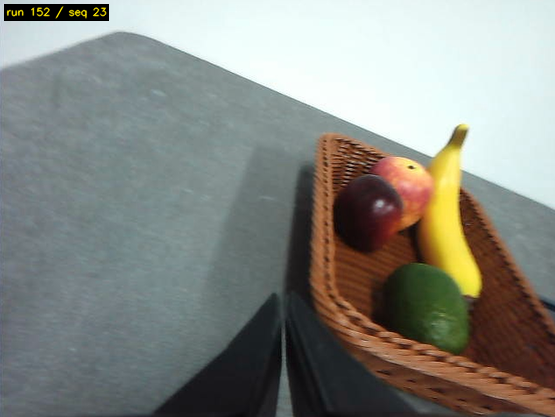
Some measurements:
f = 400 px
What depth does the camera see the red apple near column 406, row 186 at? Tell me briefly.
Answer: 0.383 m.
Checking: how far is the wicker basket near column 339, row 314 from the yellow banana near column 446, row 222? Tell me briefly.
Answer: Around 0.221 m.
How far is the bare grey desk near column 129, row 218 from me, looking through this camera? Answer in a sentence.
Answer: The bare grey desk near column 129, row 218 sits about 0.305 m away.
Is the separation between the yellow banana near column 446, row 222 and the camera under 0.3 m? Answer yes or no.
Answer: no
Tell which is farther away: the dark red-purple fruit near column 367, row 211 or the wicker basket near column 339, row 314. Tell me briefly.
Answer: Probably the dark red-purple fruit.
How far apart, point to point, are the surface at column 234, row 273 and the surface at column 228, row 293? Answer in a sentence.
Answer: It's about 0.020 m.
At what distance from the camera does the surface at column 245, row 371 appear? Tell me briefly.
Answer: Approximately 0.079 m.
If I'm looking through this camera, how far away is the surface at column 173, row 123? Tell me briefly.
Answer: Approximately 0.458 m.
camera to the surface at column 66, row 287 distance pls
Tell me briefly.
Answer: 0.239 m from the camera.
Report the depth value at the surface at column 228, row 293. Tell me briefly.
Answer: About 0.283 m.
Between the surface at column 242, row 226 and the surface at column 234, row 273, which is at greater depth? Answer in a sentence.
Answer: I think the surface at column 242, row 226.
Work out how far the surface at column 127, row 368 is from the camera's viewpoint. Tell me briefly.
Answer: Roughly 0.214 m from the viewpoint.
